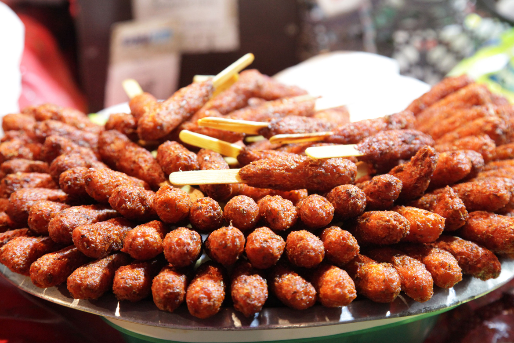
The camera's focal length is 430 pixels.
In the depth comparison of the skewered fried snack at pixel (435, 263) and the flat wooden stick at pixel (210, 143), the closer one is the skewered fried snack.
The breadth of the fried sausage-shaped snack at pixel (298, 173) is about 2.5 cm.
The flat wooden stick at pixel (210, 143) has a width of 1.0 cm.
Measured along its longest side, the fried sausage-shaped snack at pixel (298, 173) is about 8.8 cm.
